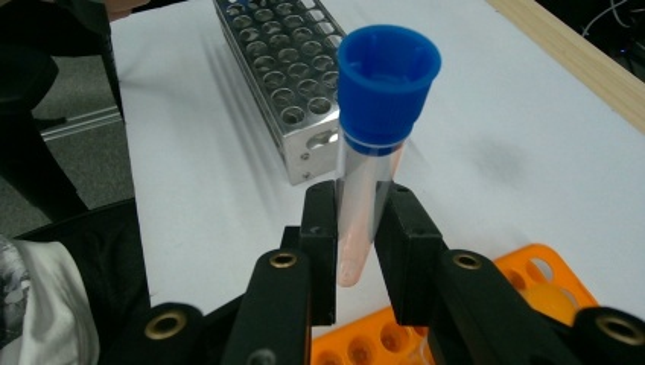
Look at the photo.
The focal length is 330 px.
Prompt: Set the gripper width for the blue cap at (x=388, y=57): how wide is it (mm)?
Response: about 14 millimetres

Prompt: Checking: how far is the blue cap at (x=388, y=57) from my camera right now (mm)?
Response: about 57 millimetres

